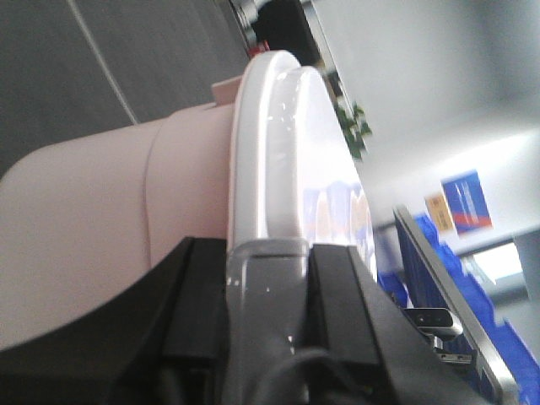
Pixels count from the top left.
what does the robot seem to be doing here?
Reaching for or handling the white rounded object, though the exact task isn't clear.
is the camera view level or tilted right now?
It's tilted, with the room running diagonally across the frame.
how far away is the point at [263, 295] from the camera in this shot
96 millimeters
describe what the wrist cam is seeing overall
A dark gripper is at the bottom of the frame, right up against a large rounded white object with a pale pinkish surface beside it. There's a grey floor with a light line at the upper left. The right side shows a white wall or surface and some blue items, all tilted and distorted by the wide lens.
